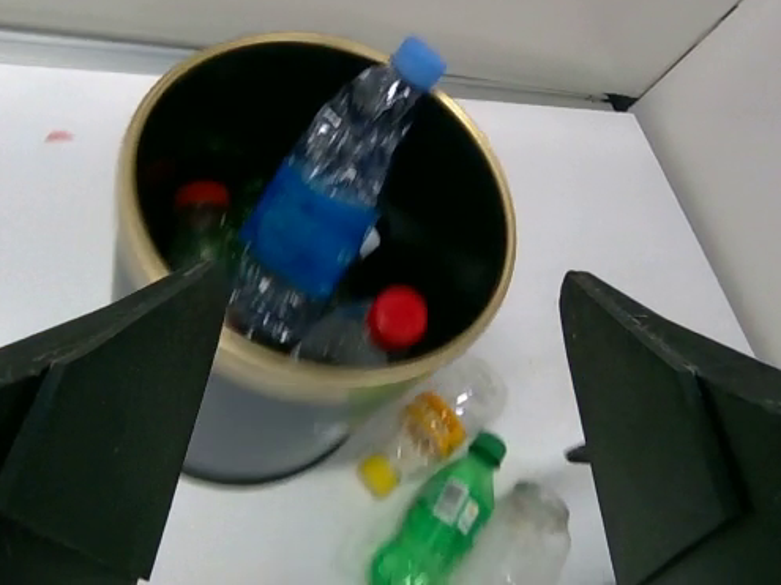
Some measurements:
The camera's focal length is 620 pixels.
Q1. Should the gripper move right or left so that it ends up farther from the green cap near (x=489, y=447)?
A1. Left

Q2. Is it at most 8 inches in a straight line from the gripper's fingertips to the green bottle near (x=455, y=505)? Yes or no?
A2. No

Q3. With a forward move of 3 inches, do the fingertips end up beyond where they'd be level with the green cap near (x=489, y=447)? Yes or no?
A3. No

